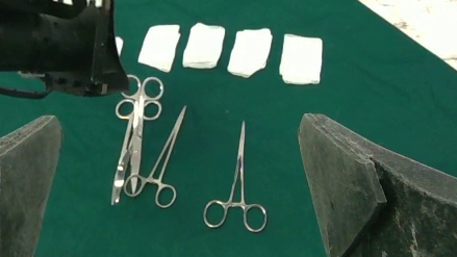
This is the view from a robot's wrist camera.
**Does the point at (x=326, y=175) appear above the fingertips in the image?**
No.

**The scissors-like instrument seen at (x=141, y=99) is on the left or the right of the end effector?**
My answer: left.

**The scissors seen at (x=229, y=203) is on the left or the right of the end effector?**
My answer: right.

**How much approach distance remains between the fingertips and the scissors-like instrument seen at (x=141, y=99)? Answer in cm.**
The scissors-like instrument seen at (x=141, y=99): 23.1 centimetres.

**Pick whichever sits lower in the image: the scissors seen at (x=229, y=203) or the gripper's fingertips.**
In the image, the scissors seen at (x=229, y=203) appears lower than the gripper's fingertips.

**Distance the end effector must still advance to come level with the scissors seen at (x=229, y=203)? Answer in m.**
The scissors seen at (x=229, y=203) is 0.088 metres ahead.

